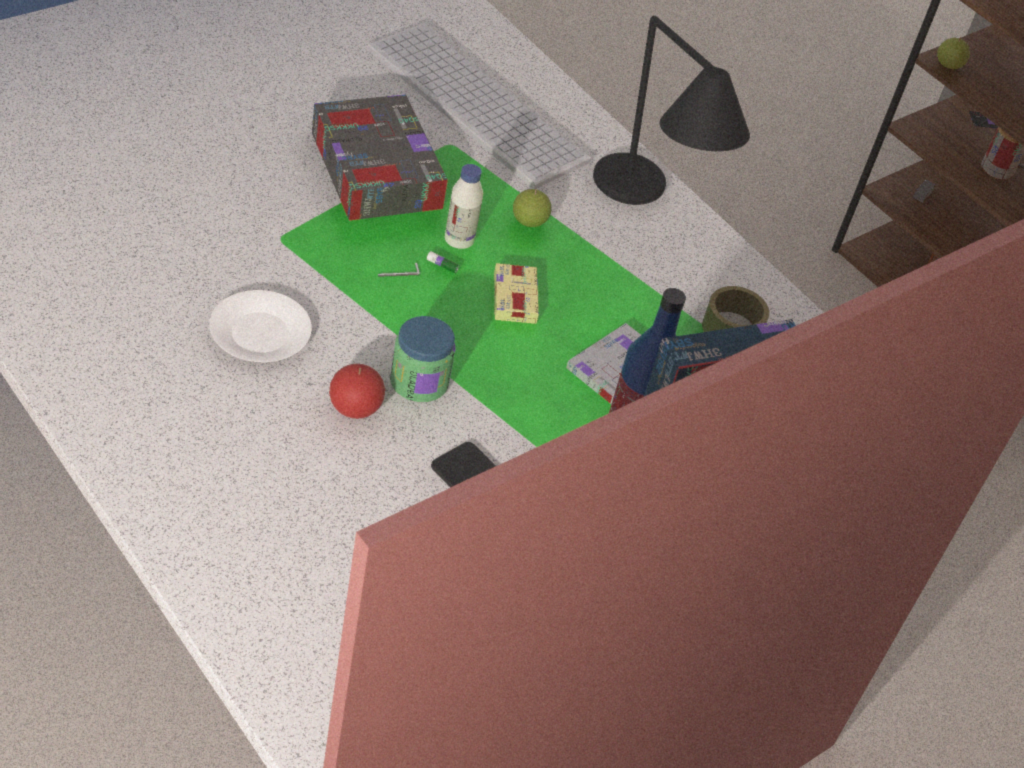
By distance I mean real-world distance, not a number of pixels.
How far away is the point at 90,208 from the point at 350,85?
0.530m

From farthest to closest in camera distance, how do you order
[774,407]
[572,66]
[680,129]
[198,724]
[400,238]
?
[572,66] > [198,724] > [400,238] > [680,129] > [774,407]

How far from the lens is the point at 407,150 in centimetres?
257.7

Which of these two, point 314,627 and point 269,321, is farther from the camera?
point 269,321

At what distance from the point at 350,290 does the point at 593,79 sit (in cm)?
198.4

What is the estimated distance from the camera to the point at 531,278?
2480mm

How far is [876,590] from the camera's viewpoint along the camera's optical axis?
2.466 m

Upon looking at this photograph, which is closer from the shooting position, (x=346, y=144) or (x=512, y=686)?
(x=512, y=686)

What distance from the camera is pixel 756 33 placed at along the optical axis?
4515mm

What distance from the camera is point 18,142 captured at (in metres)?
2.542

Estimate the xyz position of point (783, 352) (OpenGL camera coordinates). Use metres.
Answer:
(0.278, 0.032, -1.671)

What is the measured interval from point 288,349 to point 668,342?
58.0 cm

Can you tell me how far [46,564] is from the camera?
2.979 metres

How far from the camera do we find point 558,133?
2746 mm

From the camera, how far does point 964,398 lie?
211.4 centimetres

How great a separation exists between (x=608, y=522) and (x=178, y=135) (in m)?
1.241

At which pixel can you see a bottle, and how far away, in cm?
[464, 208], 247.5 cm

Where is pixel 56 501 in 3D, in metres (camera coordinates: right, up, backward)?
(-0.857, -0.221, -3.077)
